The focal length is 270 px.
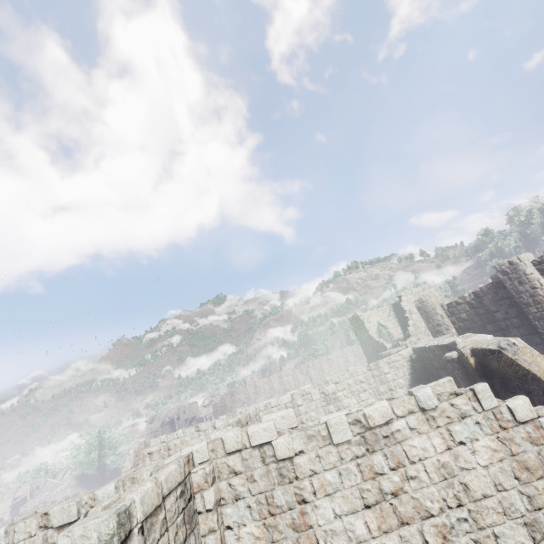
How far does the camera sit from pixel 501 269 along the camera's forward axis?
44.2 ft

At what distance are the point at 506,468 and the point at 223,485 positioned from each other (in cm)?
563

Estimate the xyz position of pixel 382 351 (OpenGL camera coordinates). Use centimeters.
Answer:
(998, -721, -2467)

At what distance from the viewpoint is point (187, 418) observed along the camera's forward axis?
65.6m

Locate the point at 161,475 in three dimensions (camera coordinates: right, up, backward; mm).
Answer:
(-1925, -3561, -4758)

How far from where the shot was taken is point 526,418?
17.9 feet

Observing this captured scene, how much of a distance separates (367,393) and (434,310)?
670 cm

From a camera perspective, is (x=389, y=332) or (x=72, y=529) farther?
(x=389, y=332)

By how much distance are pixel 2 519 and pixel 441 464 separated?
3663 inches

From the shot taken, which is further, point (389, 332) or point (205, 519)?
point (389, 332)

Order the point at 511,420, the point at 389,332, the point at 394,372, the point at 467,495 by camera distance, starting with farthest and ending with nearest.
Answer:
the point at 389,332
the point at 394,372
the point at 511,420
the point at 467,495

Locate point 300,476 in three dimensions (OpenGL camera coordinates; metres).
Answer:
(0.59, -4.23, -5.63)

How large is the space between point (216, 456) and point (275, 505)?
1.55m

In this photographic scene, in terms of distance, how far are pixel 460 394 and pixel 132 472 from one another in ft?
25.5

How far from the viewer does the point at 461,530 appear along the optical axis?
16.6 feet

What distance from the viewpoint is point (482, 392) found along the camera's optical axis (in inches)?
226

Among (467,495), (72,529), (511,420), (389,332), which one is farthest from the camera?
(389,332)

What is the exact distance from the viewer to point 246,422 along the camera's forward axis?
1123 centimetres

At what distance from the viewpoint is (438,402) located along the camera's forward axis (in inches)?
226

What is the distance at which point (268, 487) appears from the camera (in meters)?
5.63

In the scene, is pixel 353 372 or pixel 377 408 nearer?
pixel 377 408

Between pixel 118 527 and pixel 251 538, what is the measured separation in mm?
3090

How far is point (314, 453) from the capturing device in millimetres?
5746
